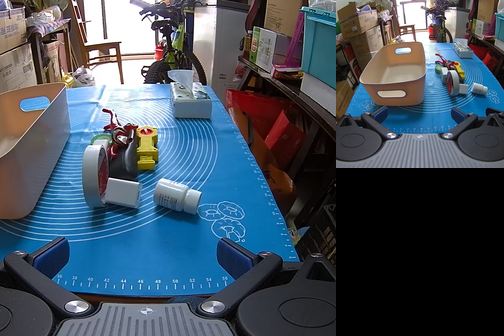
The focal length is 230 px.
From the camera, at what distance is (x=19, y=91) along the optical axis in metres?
0.425

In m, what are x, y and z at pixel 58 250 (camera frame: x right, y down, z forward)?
(-0.057, 0.043, 0.106)

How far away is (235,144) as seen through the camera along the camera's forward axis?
46.4 cm

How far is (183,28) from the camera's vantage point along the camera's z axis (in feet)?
4.286

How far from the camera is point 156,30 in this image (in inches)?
112.23

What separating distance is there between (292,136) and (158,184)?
2.527 feet

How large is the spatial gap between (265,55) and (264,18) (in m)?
0.325

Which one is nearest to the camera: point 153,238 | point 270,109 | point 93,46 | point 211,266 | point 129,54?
point 211,266

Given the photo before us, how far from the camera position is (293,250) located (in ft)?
0.883

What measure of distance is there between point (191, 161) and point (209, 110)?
0.601ft

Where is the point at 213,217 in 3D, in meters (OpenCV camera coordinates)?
(0.064, 0.068, 0.312)

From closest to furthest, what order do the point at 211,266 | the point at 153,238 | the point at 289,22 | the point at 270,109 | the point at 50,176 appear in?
the point at 211,266
the point at 153,238
the point at 50,176
the point at 289,22
the point at 270,109

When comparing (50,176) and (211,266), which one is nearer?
(211,266)

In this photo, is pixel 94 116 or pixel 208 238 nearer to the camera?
pixel 208 238

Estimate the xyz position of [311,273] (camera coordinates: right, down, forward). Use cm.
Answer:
(5.9, 4.0, 7.3)

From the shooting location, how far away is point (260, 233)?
0.958ft

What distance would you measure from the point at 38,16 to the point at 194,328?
1633mm

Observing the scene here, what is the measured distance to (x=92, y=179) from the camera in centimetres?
27.1

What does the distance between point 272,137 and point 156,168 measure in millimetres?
748

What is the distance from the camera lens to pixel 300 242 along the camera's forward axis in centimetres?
65.0

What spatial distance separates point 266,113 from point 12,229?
1.156 m

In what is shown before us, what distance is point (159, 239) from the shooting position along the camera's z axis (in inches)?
11.05

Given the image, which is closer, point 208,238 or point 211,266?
point 211,266
